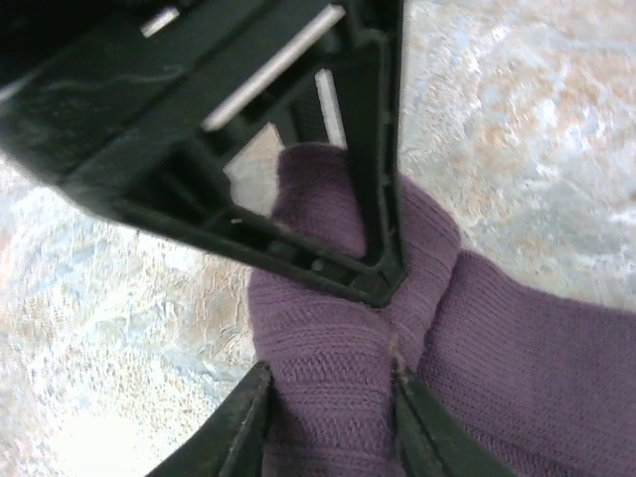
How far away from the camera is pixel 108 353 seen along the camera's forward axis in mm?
125

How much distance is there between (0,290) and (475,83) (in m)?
0.205

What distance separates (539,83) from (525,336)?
0.119 m

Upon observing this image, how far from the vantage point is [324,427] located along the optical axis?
2.93 inches

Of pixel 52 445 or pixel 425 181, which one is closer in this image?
pixel 52 445

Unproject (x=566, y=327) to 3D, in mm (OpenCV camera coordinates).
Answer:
(70, 25, 110)

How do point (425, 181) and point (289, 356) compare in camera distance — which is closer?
point (289, 356)

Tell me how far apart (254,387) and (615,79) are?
0.196 meters

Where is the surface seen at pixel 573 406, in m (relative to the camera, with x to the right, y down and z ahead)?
(0.066, 0.044, 0.101)

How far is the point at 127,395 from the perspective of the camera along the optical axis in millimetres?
119

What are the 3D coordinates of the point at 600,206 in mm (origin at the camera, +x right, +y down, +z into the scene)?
(102, -12, 140)

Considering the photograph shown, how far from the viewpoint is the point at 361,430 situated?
0.243 ft

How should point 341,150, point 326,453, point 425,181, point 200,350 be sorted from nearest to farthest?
point 326,453 → point 341,150 → point 200,350 → point 425,181

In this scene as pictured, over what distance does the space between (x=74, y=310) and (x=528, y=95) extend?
197mm

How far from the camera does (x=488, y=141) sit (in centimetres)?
15.6

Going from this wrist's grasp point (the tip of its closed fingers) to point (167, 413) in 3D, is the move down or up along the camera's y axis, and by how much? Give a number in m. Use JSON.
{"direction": "down", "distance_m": 0.018}

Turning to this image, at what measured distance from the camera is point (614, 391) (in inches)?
4.02

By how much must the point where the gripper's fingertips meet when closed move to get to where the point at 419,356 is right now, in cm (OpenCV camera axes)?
(2.4, -0.4, 0.8)

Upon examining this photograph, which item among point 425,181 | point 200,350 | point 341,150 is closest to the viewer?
point 341,150

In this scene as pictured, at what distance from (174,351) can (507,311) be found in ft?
0.337

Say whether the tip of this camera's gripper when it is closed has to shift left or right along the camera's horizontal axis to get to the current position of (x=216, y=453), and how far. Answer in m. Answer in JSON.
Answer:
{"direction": "left", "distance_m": 0.017}

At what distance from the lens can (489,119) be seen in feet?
0.529

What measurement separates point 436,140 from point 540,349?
0.288 feet

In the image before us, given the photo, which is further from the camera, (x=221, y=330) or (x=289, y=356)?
(x=221, y=330)

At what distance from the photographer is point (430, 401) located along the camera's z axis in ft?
0.230

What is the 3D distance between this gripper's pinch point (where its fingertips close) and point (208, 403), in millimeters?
45

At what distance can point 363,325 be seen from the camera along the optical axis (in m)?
0.086
